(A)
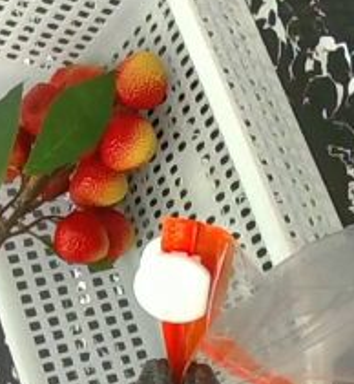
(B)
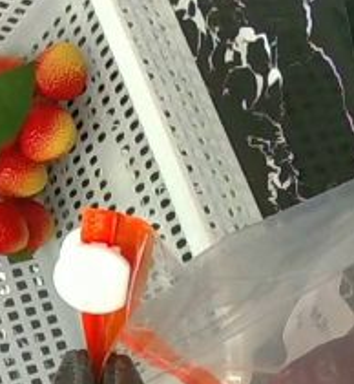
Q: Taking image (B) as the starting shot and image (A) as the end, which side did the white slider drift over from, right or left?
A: Left
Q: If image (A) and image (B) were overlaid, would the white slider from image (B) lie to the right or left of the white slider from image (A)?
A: Left
